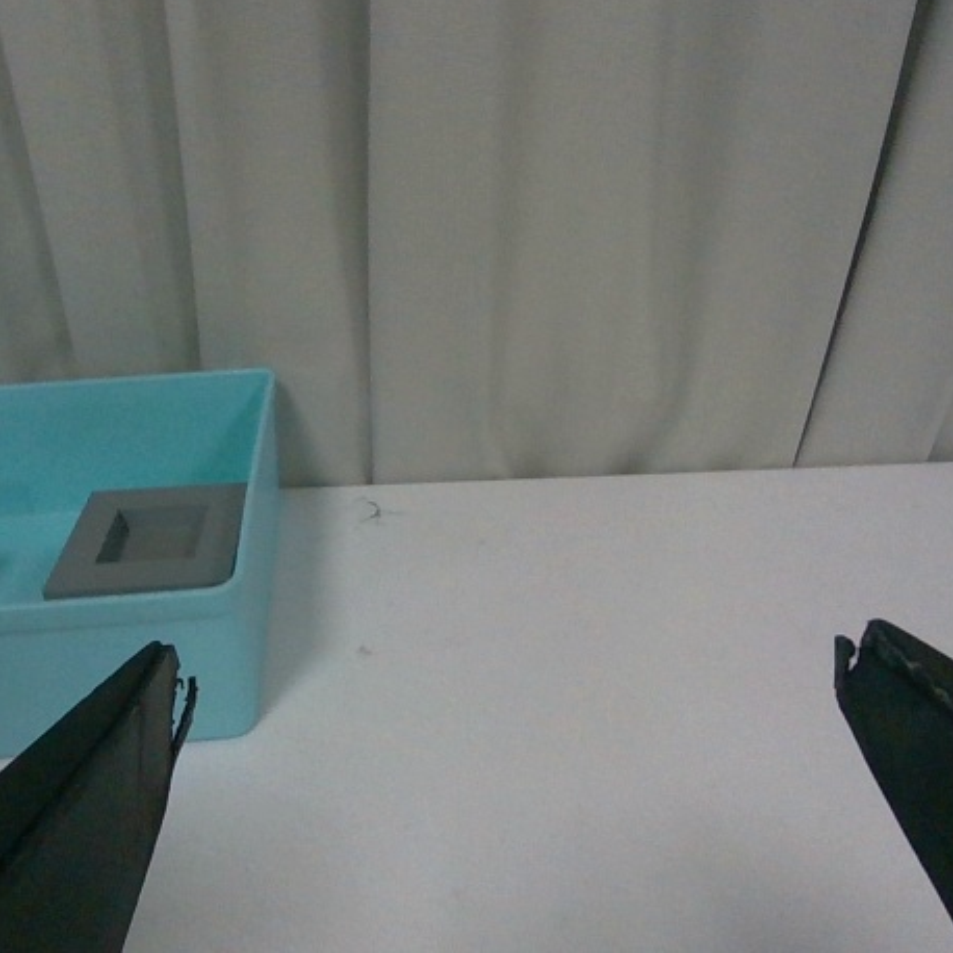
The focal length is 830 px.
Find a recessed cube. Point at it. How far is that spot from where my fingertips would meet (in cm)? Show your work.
Where the fingertips would meet: pixel (478, 649), depth ≈ 10.0 cm
Recessed cube: pixel (136, 537), depth ≈ 44.6 cm
Ahead = object depth - fingertip depth = 44.6 - 10.0 = 34.6 cm
Right of the fingertips ≈ -15.7 cm
Down from the fingertips ≈ 1.8 cm
Distance = √(ahead² + right² + down²) = √(34.6² + (-15.7)² + 1.8²) = 38.0 cm
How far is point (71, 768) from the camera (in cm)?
7.6
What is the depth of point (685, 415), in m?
0.60
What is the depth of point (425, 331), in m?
0.55
